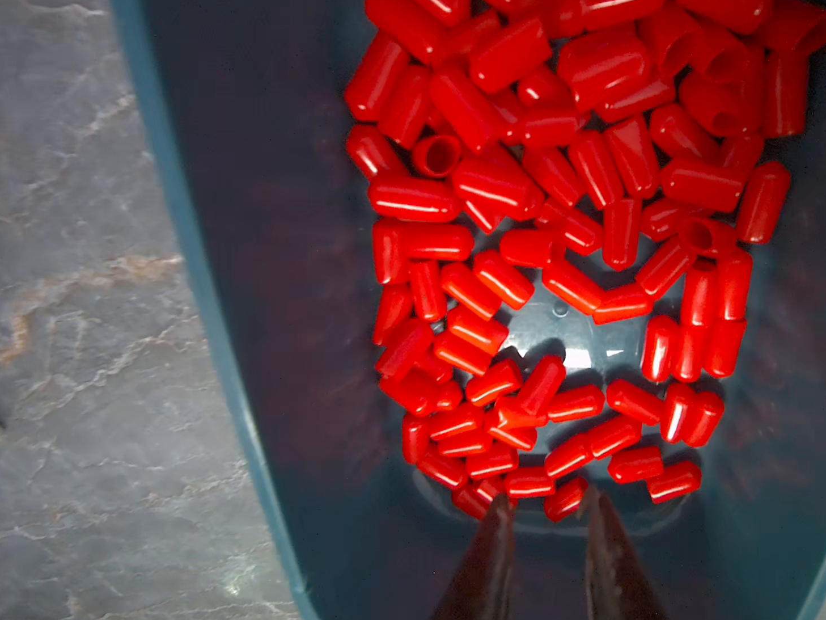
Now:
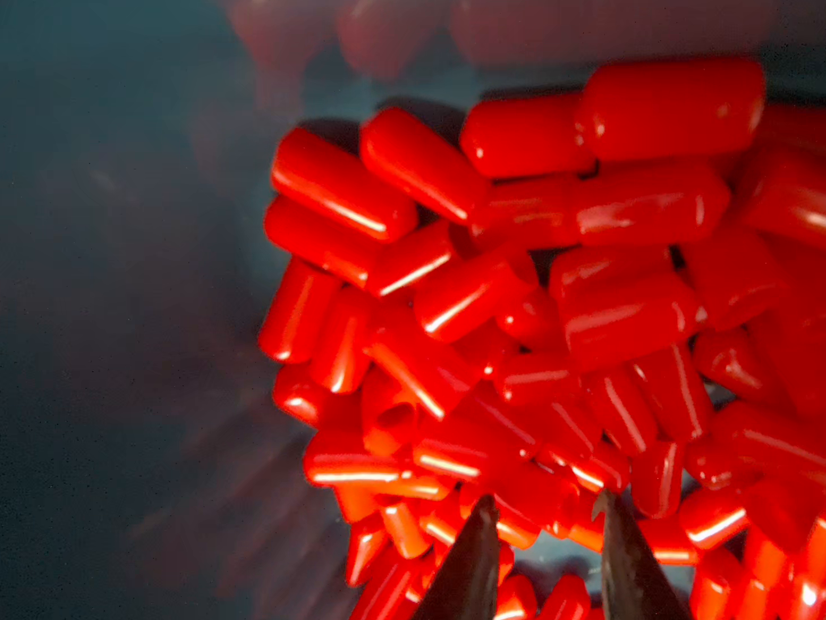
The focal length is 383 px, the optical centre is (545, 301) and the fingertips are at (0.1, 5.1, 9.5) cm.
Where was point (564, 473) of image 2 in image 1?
[557, 228]
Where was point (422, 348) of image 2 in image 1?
[469, 92]
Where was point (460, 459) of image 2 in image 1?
[487, 195]
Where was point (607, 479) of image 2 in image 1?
[586, 238]
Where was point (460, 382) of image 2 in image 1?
[492, 127]
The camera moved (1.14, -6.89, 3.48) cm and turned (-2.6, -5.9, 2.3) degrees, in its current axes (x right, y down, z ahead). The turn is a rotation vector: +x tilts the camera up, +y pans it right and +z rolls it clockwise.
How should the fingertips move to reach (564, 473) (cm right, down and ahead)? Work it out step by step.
In image 1: (557, 228)
Lens distortion: small
Without the rotation = (557, 228) rotated by (2.6, 5.9, -2.3) degrees = (594, 208)
Parallax in y = 208 - 473 = -265 px
Pixels from centre = 208 - 301 = -93 px
Depth = (focal length * move down - pixels from centre * move ahead) / parallax = (383 * (-6.89) - (-93) * 3.48) / (-265) = (-2638.87 - (-323.64)) / (-265) = -2315.23 / (-265) = 8.7 cm
Right of the camera ~ 0.4 cm
Down from the camera ~ 3.7 cm
Offset = (right, down, depth) - fingertips = (0.4, 3.7, 8.7) - (0.1, 5.1, 9.5) = (0.3, -1.4, -0.8) cm
Between the fingers? maybe
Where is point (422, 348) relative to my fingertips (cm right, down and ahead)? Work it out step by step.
In image 1: (469, 92)
Lens distortion: small, but non-square pixels can throw off triangulation
Depth ~ 7.6 cm
Right of the camera = (x - centre x) * depth / focal length = (422 - 545) * 7.6 / 383 = -2.4 cm
Down from the camera = (y - centre y) * depth / focal length = (348 - 301) * 7.6 / 383 = 0.9 cm
Offset = (right, down, depth) - fingertips = (-2.4, 0.9, 7.6) - (0.1, 5.1, 9.5) = (-2.5, -4.2, -1.9) cm
Between the fingers? no
